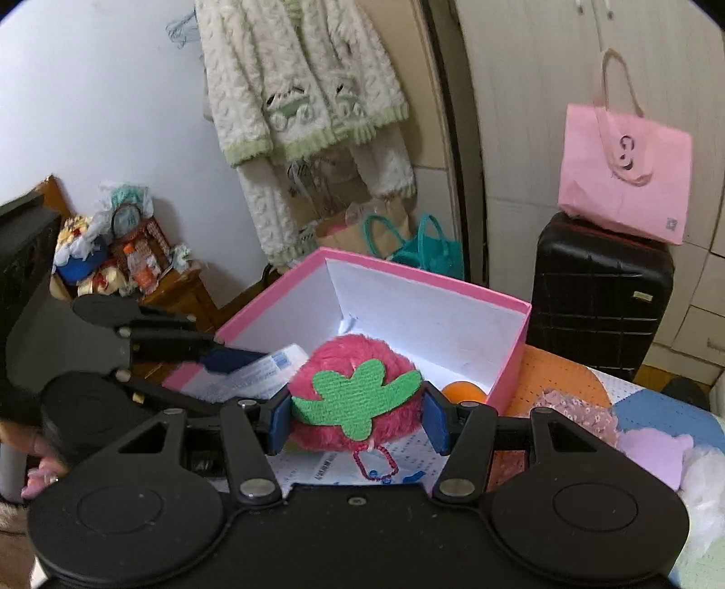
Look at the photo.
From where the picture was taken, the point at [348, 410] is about 0.12 meters away.
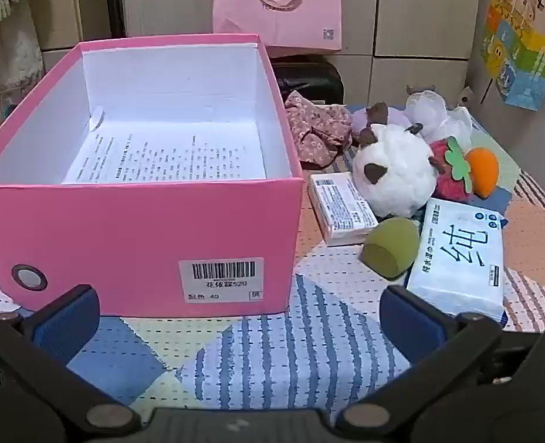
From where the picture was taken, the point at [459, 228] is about 0.34 meters away.
